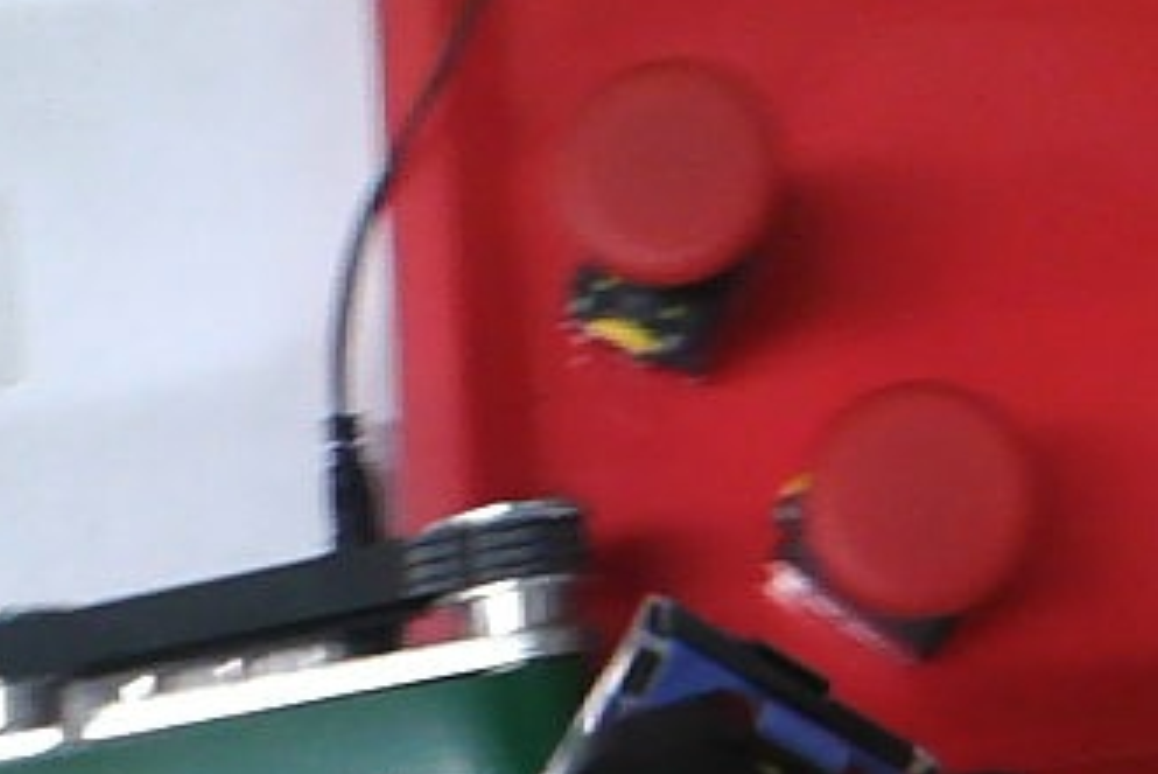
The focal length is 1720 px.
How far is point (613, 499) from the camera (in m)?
0.35
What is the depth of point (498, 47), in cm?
36.9
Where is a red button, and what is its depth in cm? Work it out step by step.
Pixel: (669, 180)
Edges: (640, 69), (692, 280)
Apparent size = √((692 - 640)² + (280 - 69)²) = 217 px
Physical size ≈ 3.6 cm
Depth = focal length · physical size / apparent size = 1720 · 3.6 / 217 = 28.5 cm
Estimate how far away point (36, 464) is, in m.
0.35
